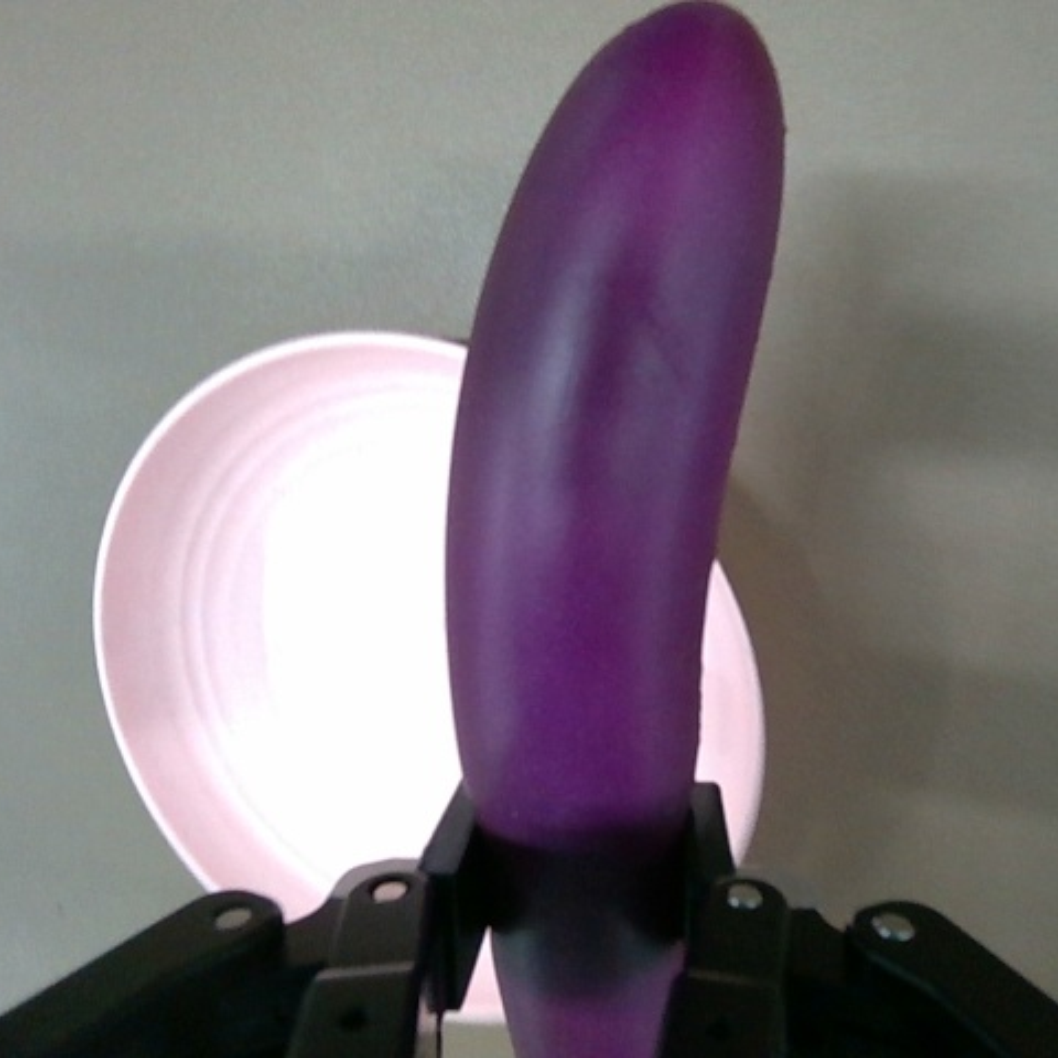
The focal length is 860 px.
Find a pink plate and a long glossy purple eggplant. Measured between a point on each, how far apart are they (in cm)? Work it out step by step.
Pink plate: at (270, 567), depth ≈ 24.9 cm
Long glossy purple eggplant: at (622, 298), depth ≈ 10.8 cm
Gap across the image ≈ 11.3 cm
Depth gap = 24.9 - 10.8 = 14.1 cm
Distance = sqrt(gap across the image^2 + depth gap^2) = sqrt(11.3^2 + 14.1^2) = 18.1 cm
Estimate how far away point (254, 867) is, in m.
0.26
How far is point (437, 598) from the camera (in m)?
0.24
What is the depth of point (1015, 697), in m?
0.21
